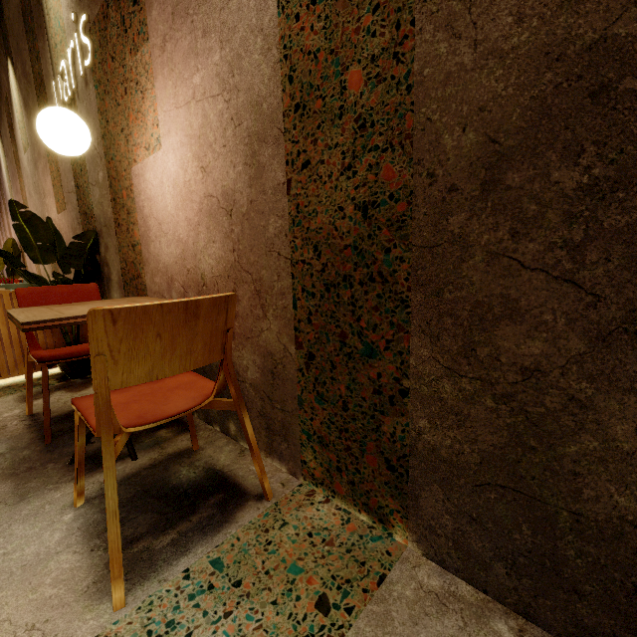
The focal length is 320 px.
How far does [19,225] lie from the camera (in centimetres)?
244

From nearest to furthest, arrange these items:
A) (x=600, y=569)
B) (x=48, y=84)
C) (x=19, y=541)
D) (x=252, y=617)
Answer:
(x=600, y=569)
(x=252, y=617)
(x=19, y=541)
(x=48, y=84)

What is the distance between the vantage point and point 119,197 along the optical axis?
2.33 metres

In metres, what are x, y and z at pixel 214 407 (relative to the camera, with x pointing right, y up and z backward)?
(-0.41, -0.35, -1.26)

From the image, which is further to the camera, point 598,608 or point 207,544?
point 207,544

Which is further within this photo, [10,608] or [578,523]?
[10,608]

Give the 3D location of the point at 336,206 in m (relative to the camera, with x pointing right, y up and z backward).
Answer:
(0.06, 0.37, -1.04)

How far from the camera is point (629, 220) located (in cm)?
60

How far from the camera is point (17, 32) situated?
3.68 metres

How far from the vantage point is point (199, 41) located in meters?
1.40

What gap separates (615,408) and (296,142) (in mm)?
1152

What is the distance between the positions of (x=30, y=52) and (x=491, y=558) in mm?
5629

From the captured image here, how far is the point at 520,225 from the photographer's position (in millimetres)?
714

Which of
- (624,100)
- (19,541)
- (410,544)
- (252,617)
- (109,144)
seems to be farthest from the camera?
(109,144)

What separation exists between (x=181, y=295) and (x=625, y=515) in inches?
78.5

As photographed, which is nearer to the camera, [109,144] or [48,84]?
[109,144]

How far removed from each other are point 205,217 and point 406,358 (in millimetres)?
1215

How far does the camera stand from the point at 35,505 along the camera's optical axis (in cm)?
132

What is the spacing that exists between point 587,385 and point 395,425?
515 mm

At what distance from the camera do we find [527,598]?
83 cm

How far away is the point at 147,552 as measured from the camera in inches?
42.6

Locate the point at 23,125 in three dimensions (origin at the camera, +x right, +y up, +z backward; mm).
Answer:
(-3989, 2603, -4305)

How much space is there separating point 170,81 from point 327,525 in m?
2.15
